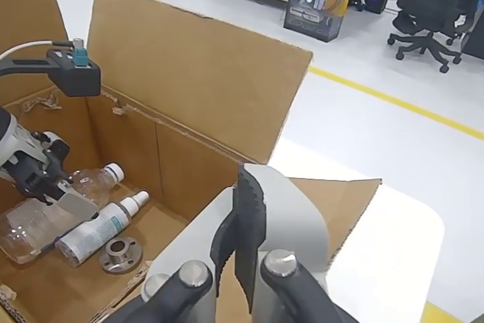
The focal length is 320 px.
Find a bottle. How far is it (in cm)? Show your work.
Position in the image: (84, 239)
Endpoints: (64, 255), (144, 191)
Size in pixels = √((144 - 64)² + (255 - 191)²) = 102 px
Physical size ≈ 13.5 cm
Distance from the camera = focal length × physical size / size in pixels = 320 × 13.5 / 102 = 42.4 cm
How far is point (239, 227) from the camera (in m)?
0.112
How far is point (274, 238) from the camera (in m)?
0.096
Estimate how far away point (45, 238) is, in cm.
40.3
